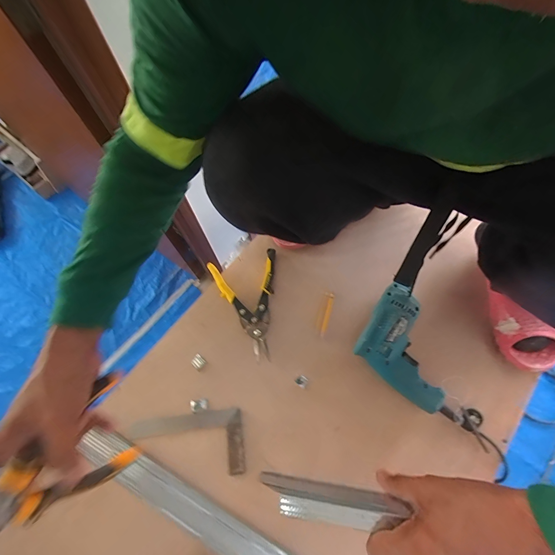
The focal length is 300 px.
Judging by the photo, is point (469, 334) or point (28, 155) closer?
point (469, 334)

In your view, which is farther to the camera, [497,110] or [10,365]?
[10,365]

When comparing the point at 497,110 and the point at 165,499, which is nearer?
the point at 497,110

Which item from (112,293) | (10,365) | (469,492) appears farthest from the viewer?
(10,365)

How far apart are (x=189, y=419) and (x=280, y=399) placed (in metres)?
0.166

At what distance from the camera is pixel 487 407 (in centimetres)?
51.1

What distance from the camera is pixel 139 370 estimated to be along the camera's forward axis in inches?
22.20

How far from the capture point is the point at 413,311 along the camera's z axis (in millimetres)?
536

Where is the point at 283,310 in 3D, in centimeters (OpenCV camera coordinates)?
(1.2, 6.6, 59.2)

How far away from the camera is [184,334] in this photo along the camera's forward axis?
59.4cm

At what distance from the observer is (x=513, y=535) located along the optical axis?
0.757ft

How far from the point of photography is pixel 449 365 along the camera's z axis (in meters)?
0.529

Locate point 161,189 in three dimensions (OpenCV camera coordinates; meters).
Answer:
(-0.147, -0.112, 0.375)

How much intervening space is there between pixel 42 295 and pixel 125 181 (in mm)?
1373

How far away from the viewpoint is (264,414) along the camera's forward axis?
0.529m

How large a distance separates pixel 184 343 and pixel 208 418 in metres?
0.148

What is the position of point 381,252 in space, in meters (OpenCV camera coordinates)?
(0.228, -0.056, 0.646)

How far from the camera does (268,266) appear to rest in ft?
2.063

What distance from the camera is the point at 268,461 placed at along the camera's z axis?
1.633ft

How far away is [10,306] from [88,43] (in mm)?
1317

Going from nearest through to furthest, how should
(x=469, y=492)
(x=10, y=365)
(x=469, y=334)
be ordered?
(x=469, y=492), (x=469, y=334), (x=10, y=365)

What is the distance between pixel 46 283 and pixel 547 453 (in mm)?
2151

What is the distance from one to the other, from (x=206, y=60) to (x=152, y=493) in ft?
1.917
